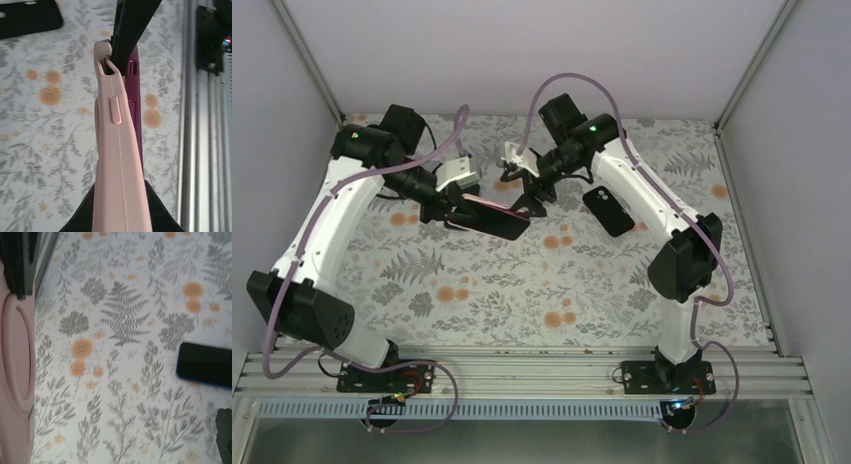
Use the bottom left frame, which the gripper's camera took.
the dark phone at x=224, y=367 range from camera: 34.1 cm.
